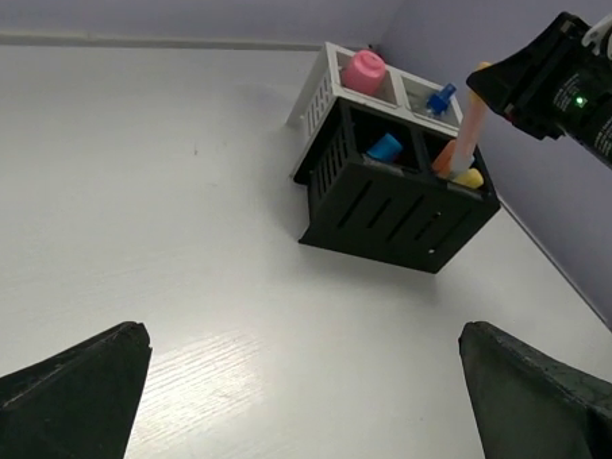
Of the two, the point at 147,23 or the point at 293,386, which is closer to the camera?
the point at 293,386

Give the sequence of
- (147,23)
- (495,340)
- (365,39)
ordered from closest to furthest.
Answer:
(495,340), (147,23), (365,39)

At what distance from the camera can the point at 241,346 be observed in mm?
478

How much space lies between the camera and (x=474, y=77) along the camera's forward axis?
54.4 cm

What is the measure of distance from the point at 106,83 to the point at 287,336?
369 millimetres

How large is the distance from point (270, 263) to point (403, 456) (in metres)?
0.232

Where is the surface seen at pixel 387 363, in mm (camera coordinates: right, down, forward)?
(84, 139, 535)

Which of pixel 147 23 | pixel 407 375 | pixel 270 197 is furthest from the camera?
pixel 147 23

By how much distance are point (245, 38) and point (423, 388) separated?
606 mm

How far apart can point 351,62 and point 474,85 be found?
0.467ft

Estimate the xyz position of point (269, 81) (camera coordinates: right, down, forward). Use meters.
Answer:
(-0.052, -0.211, 0.782)

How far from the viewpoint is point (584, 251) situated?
2.682 ft

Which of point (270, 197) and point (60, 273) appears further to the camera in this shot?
point (270, 197)

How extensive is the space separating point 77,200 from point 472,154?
43.1 centimetres

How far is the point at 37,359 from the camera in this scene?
39.8 cm

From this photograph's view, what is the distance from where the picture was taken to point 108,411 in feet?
0.400

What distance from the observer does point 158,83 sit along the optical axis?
2.211ft

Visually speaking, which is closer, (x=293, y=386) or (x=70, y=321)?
(x=70, y=321)

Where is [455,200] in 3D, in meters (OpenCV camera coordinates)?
(0.158, -0.030, 0.554)

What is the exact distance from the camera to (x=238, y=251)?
0.549m

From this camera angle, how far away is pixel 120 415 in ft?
0.425

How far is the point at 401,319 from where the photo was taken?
1.914ft

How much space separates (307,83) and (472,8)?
388mm
